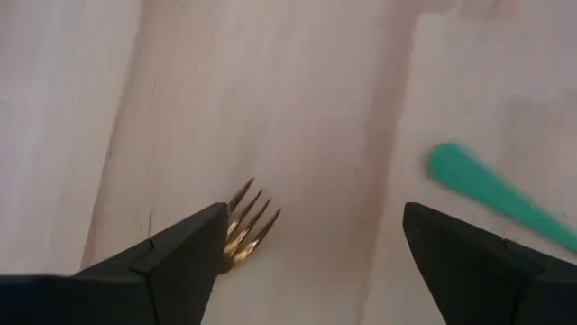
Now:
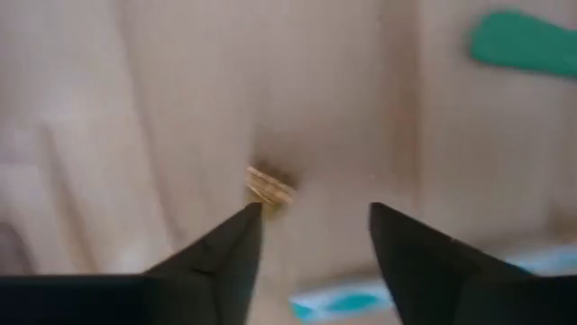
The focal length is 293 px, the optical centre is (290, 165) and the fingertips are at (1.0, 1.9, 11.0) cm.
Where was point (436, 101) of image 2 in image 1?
[397, 202]
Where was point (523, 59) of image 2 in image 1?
[464, 186]
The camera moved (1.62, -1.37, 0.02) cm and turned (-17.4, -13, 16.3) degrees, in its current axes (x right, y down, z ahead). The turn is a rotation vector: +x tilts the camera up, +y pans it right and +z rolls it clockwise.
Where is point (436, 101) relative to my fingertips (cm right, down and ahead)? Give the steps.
Same point in image 1: (397, 202)
Lens distortion: small
Without the rotation = (397, 202) rotated by (17.4, 13, -16.3) degrees = (478, 65)
Shift in x = 478 - 436 = 42 px
Pixels from centre = 478 - 290 = 188 px
Depth = (focal length * move right - pixels from centre * move ahead) / shift = (293 * 1.62 - 188 * 0.02) / 42 = (474.66 - 3.76) / 42 = 470.9 / 42 = 11.2 cm
Right of the camera = (x - centre x) * depth / focal length = (436 - 290) * 11.2 / 293 = 5.6 cm
Down from the camera = (y - centre y) * depth / focal length = (101 - 165) * 11.2 / 293 = -2.4 cm
Offset = (right, down, depth) - fingertips = (5.6, -2.4, 11.2) - (1.0, 1.9, 11.0) = (4.6, -4.3, 0.2) cm
Between the fingers? no
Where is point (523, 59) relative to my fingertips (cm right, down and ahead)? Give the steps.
Same point in image 1: (464, 186)
Lens distortion: small
Without the rotation = (464, 186) rotated by (17.4, 13, -16.3) degrees = (568, 17)
Shift in x = 568 - 523 = 45 px
Pixels from centre = 568 - 290 = 278 px
Depth = (focal length * move right - pixels from centre * move ahead) / shift = (293 * 1.62 - 278 * 0.02) / 45 = (474.66 - 5.56) / 45 = 469.1 / 45 = 10.4 cm
Right of the camera = (x - centre x) * depth / focal length = (523 - 290) * 10.4 / 293 = 8.3 cm
Down from the camera = (y - centre y) * depth / focal length = (59 - 165) * 10.4 / 293 = -3.8 cm
Offset = (right, down, depth) - fingertips = (8.3, -3.8, 10.4) - (1.0, 1.9, 11.0) = (7.3, -5.7, -0.6) cm
Between the fingers? no
